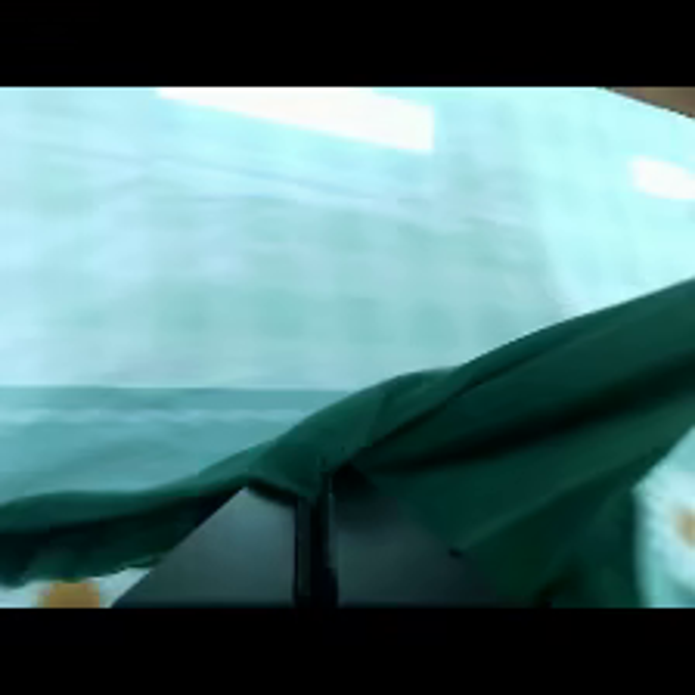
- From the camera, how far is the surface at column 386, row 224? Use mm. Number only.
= 637
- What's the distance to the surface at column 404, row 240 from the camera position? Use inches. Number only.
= 25.3
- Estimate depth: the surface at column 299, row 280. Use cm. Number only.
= 57.5
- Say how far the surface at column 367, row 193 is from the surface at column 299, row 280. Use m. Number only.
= 0.115
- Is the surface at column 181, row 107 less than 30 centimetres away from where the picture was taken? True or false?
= false
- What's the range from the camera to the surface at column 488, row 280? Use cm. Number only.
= 68.2
